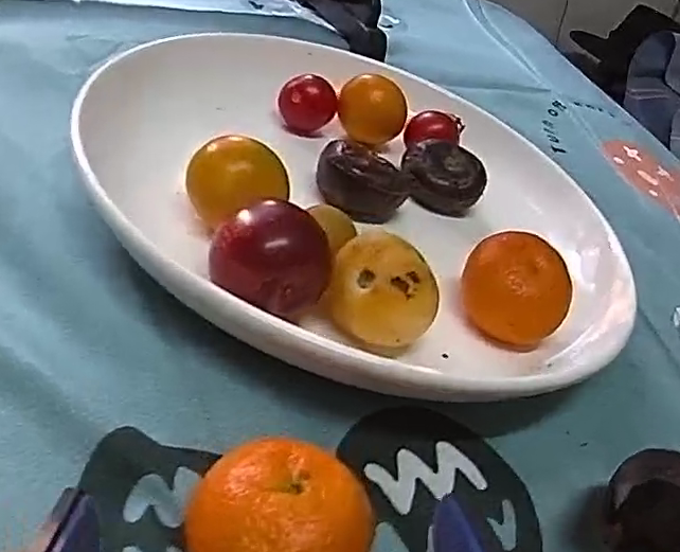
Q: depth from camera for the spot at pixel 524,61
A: 23.0 inches
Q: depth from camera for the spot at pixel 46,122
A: 10.8 inches
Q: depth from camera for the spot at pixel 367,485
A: 7.3 inches
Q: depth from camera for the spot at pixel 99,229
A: 9.0 inches
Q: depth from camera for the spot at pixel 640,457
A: 7.5 inches
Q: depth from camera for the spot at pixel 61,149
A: 10.3 inches
